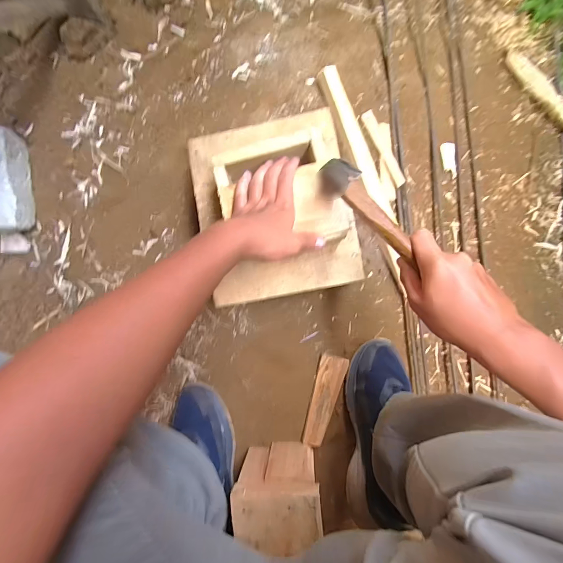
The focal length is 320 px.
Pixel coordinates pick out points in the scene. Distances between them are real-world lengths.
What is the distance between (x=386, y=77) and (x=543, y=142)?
1.221 feet

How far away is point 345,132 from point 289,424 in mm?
525

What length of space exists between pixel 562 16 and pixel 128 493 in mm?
1181

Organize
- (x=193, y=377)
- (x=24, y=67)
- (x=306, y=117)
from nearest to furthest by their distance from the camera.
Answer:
1. (x=306, y=117)
2. (x=193, y=377)
3. (x=24, y=67)

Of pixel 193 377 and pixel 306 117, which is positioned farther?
pixel 193 377

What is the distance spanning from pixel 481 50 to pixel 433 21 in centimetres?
12.8

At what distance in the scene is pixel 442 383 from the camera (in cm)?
62.2

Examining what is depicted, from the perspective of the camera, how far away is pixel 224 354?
593mm

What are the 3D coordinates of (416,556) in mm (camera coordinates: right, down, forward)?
(80, 163, 191)

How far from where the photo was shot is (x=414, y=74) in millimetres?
665

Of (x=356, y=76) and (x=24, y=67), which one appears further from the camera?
(x=24, y=67)

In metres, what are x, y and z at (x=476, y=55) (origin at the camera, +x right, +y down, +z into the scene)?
(0.440, -0.510, 0.723)

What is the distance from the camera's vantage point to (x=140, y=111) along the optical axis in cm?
67.1

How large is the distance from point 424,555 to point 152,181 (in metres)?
0.673

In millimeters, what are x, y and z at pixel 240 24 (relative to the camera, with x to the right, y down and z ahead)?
(-83, -515, 643)

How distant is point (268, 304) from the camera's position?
0.577 meters

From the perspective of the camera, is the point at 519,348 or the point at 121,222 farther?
the point at 121,222

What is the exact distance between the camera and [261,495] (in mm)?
427

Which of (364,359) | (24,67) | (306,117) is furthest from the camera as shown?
(24,67)

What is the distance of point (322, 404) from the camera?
1.810 ft

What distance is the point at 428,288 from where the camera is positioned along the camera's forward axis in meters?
0.320

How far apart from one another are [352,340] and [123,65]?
28.99 inches

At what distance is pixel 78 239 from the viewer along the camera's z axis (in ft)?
2.163
